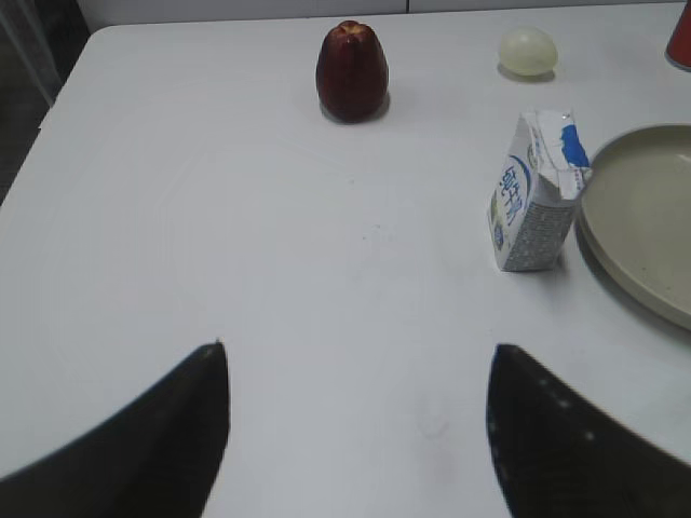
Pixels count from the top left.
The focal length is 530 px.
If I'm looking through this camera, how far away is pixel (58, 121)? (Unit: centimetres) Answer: Around 51.2 cm.
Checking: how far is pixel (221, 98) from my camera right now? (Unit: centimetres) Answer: It's roughly 54.1 cm from the lens.
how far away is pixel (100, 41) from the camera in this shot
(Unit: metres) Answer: Its depth is about 0.616 m.
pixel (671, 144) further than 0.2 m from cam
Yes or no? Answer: yes
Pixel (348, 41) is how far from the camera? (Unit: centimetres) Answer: It's roughly 46.0 cm from the lens.
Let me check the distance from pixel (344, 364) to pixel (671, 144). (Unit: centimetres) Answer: Around 34.0 cm, point to point.
